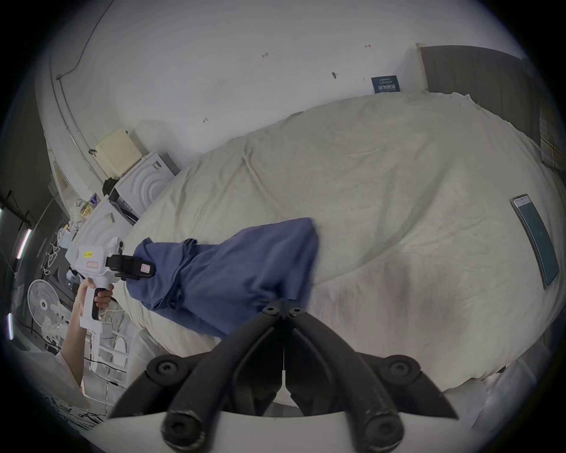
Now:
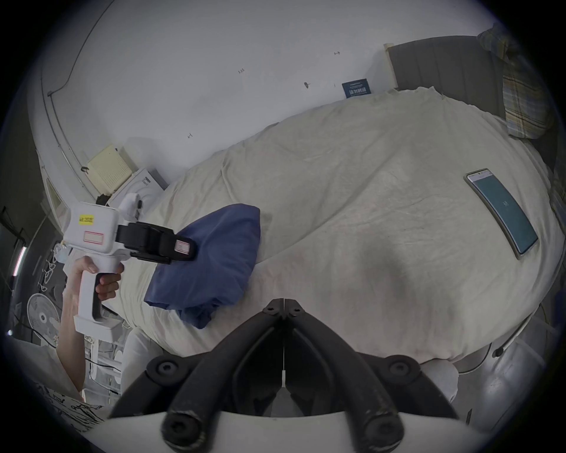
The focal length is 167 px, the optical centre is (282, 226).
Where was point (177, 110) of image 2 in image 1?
[192, 93]
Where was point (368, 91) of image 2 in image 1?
[397, 89]
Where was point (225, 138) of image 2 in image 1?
[243, 124]
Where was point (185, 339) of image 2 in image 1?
hidden
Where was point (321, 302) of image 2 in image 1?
[394, 335]
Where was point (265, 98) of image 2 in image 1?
[289, 85]
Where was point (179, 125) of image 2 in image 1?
[195, 108]
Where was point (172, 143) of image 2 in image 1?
[185, 127]
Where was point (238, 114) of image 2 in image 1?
[259, 100]
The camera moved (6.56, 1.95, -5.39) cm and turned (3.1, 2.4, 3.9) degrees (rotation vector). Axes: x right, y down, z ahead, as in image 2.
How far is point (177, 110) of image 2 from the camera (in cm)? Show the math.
Same point in image 1: (192, 93)
Lens distortion: too large to triangulate
Depth: about 94.8 cm
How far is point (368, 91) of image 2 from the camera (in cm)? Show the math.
Same point in image 1: (397, 89)
Lens distortion: too large to triangulate
Depth: about 76.4 cm
